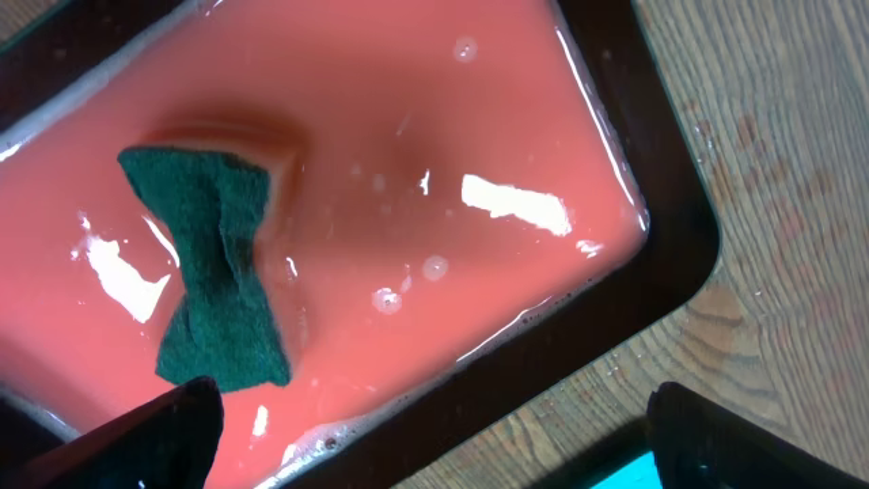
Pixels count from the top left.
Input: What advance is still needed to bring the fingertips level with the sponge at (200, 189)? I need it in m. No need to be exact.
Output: 0.06
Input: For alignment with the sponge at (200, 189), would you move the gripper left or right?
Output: left
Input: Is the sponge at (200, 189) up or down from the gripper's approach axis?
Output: up
